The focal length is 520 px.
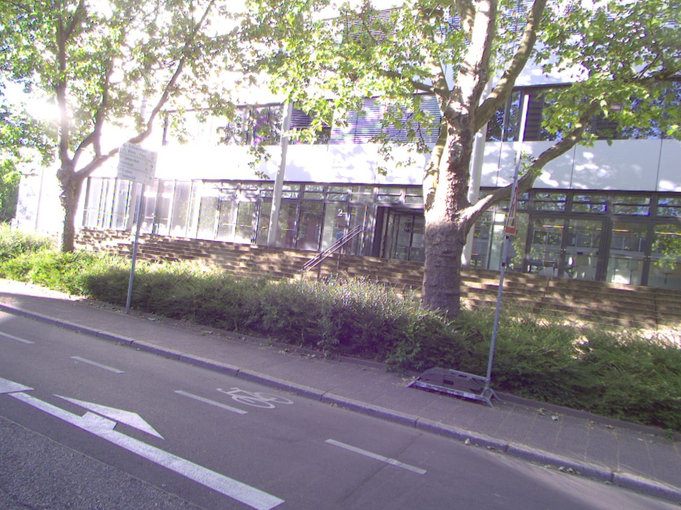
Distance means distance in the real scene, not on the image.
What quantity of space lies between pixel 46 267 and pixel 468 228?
404 inches

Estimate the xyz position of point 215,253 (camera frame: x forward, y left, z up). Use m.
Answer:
(19.95, 4.94, 0.04)

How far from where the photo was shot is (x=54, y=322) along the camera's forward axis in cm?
918

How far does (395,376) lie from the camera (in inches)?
323

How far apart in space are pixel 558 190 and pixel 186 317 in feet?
49.5

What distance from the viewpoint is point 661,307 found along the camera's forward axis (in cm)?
1381

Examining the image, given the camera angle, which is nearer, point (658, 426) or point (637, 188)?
point (658, 426)

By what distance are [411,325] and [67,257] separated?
9.49 m

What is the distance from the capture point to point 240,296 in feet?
34.9

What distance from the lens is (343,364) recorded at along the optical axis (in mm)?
8635

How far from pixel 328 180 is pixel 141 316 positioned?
559 inches

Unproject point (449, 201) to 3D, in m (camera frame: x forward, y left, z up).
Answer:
(8.93, -1.80, 0.85)

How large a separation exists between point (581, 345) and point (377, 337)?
3.15 metres

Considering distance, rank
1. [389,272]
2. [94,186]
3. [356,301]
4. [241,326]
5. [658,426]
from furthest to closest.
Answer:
[94,186] → [389,272] → [241,326] → [356,301] → [658,426]

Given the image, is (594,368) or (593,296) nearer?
(594,368)

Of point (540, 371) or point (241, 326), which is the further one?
point (241, 326)

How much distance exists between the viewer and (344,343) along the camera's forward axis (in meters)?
9.30

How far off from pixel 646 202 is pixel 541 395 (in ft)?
61.1

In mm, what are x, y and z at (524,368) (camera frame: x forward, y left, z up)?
(7640, -2581, -1555)

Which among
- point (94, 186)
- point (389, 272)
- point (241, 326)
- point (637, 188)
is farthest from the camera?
point (94, 186)

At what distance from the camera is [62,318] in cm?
951

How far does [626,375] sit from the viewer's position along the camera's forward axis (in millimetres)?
7566

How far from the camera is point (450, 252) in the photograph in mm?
8782
